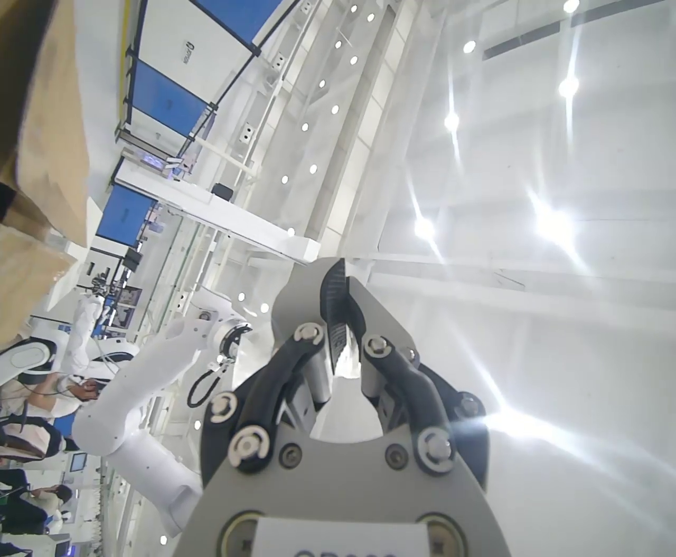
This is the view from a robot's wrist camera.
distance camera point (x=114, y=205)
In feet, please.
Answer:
approximately 14.7 feet
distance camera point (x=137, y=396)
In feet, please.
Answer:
approximately 1.6 feet
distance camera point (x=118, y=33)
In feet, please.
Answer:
approximately 6.5 feet
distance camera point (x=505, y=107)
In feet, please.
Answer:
approximately 11.8 feet
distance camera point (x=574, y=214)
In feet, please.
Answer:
approximately 9.6 feet
